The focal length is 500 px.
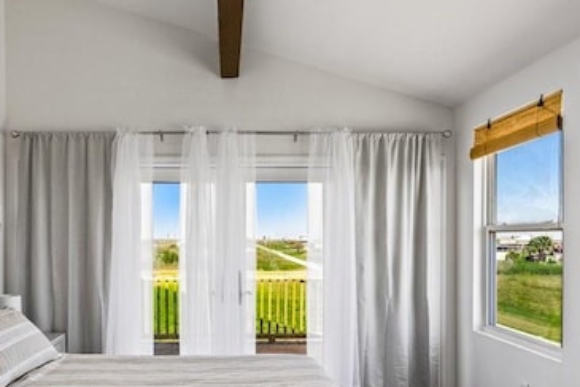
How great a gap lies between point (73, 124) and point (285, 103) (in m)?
1.61

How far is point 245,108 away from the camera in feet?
12.7

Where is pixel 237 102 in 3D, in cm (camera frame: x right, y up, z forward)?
(-41, 68, 388)

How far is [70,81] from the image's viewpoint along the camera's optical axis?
3725 mm

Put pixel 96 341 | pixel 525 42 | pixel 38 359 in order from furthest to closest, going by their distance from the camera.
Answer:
pixel 96 341 > pixel 525 42 > pixel 38 359

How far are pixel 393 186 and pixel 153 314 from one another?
205 centimetres

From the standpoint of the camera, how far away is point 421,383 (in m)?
3.82

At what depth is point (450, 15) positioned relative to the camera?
9.55 ft

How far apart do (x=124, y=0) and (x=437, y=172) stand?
2619 millimetres

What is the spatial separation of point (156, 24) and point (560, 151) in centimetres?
283

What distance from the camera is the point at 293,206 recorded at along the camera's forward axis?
3.93m

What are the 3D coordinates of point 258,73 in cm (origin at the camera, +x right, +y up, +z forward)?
(-26, 90, 393)

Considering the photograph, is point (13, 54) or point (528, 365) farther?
point (13, 54)

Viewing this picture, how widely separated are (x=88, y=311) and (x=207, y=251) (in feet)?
3.29

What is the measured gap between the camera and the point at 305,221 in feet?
12.8

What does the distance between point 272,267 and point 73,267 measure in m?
1.49

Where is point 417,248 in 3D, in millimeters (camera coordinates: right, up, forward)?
(929, -423, 3885)

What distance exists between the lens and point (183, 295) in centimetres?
362

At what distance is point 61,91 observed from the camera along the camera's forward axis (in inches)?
146

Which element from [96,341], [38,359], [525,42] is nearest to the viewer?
[38,359]

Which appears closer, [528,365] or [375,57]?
[528,365]

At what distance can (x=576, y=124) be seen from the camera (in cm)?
280
